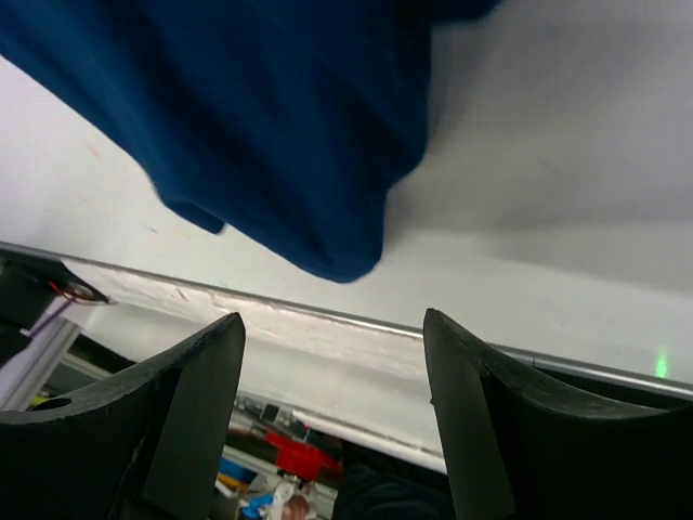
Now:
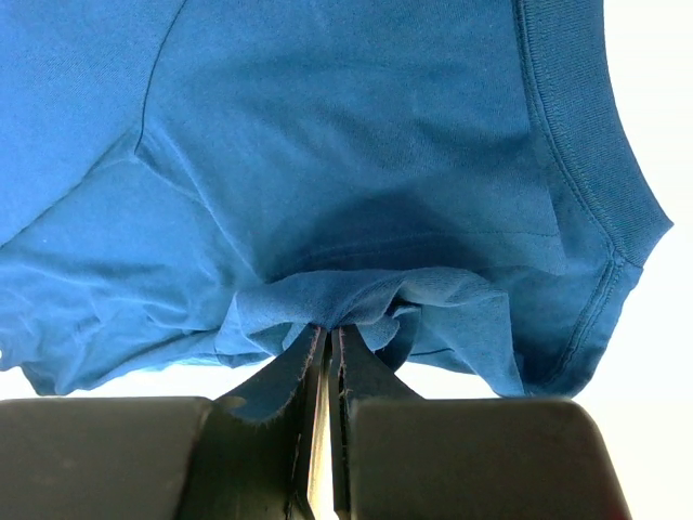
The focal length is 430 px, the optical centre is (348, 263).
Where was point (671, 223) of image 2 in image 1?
out of view
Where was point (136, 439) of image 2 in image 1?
on the gripper
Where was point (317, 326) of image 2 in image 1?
on the gripper
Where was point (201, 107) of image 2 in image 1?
out of view
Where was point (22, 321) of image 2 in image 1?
out of view
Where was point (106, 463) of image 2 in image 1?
on the gripper
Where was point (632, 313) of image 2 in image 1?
out of view
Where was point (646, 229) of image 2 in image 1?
out of view
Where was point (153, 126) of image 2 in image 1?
out of view
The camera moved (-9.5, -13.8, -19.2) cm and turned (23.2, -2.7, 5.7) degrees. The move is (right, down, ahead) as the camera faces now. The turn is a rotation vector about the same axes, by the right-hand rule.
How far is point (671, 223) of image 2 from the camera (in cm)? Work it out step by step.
In image 1: out of view, so can't triangulate
Depth by eye ≈ 16.4 cm
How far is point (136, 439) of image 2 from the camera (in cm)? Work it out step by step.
In image 1: it moves with the camera, so can't triangulate
Depth by eye ≈ 3.1 cm
